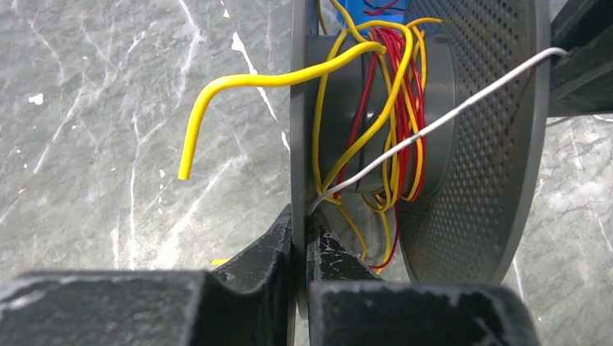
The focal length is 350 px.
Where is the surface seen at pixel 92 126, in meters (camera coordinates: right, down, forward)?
(-0.179, -0.039, 0.300)

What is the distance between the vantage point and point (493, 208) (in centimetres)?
11.3

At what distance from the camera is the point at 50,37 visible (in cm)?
33.3

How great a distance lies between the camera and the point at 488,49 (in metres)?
0.117

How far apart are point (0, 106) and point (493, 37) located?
0.378 m

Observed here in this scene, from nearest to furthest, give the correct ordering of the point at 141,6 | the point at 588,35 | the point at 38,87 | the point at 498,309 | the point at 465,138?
the point at 498,309, the point at 588,35, the point at 465,138, the point at 38,87, the point at 141,6

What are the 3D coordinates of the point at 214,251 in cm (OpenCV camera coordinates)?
(-6.7, 5.8, 26.3)

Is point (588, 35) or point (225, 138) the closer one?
point (588, 35)

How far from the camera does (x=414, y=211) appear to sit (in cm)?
18.5

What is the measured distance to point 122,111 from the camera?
1.000ft

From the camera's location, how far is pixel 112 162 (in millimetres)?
289

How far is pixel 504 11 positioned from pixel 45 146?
1.102 feet

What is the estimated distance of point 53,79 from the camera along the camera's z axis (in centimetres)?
31.7

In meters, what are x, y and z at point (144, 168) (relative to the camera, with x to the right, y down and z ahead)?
(-0.129, -0.003, 0.287)

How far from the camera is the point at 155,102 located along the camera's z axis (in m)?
0.307

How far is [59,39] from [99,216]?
0.595 ft

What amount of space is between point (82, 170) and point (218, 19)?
0.179 metres

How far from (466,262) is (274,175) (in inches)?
7.03

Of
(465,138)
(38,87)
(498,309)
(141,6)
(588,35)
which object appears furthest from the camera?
(141,6)

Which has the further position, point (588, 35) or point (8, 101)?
point (8, 101)

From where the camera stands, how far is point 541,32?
90 mm

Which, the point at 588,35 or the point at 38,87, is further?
the point at 38,87

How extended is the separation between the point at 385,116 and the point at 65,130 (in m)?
0.286
